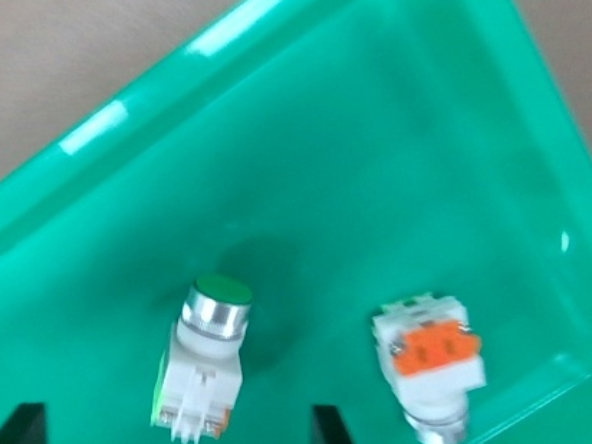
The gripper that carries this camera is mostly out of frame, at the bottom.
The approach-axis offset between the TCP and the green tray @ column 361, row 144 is 7.7 centimeters.
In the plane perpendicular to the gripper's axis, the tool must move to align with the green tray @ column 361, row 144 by 7.2 centimeters right and 8.6 centimeters up.
